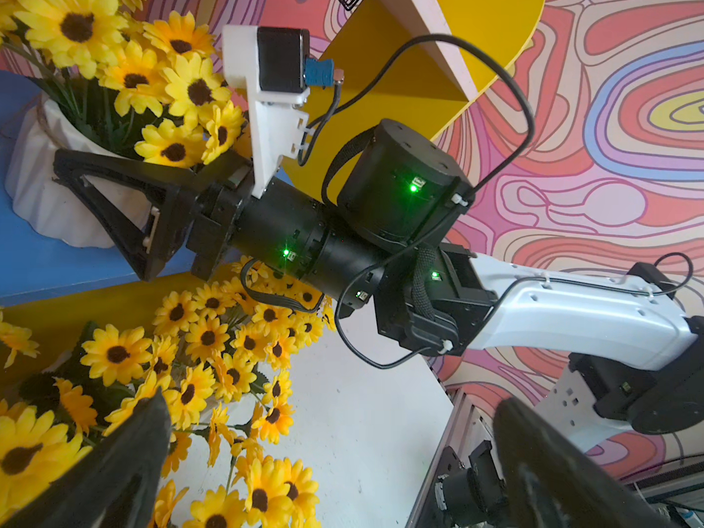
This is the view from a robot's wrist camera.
**Question:** Would the sunflower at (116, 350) be right of centre in a horizontally flipped copy of this image?
**Answer:** yes

**Question:** In the camera image, which side of the sunflower, left or right, is the one farther from the gripper?
**Answer:** left

